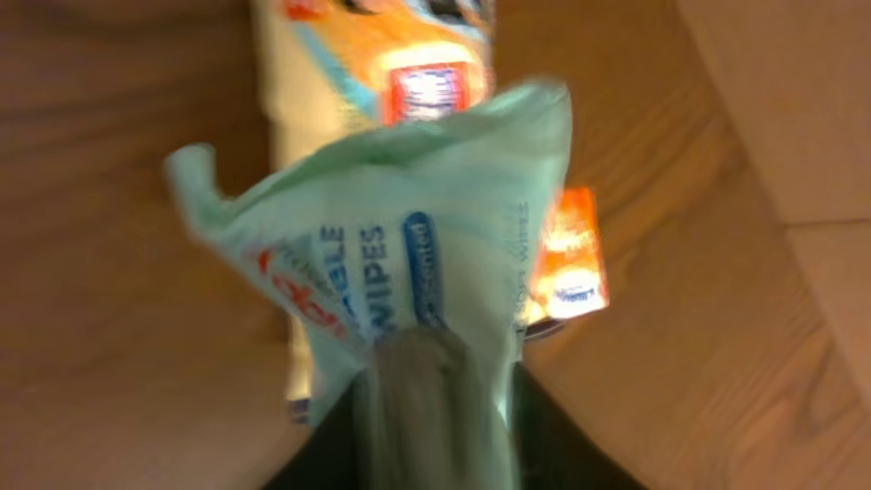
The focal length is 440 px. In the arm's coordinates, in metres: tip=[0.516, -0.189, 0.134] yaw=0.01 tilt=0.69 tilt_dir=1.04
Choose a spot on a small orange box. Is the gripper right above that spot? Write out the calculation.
Small orange box: pixel (572, 252)
Where the gripper would land: (325, 349)
Error right in the picture ≈ 0.136 m
Error up in the picture ≈ 0.054 m
Picture right, in the arm's axes = (cos(yaw), sin(yaw)) = (cos(0.01), sin(0.01)) = (1.000, 0.010)
Picture up, in the arm's axes = (-sin(yaw), cos(yaw)) = (-0.010, 1.000)
Move = error right × picture right + error up × picture up = 0.136 × (1.000, 0.010) + 0.054 × (-0.010, 1.000) = (0.135, 0.055) m
New position = tip + move = (0.516, -0.189) + (0.135, 0.055) = (0.651, -0.134) m
Distance to move = √(0.135² + 0.055²) = 0.146 m
Lined up (within 0.02 m)? 0.146 ≥ 0.02, so no
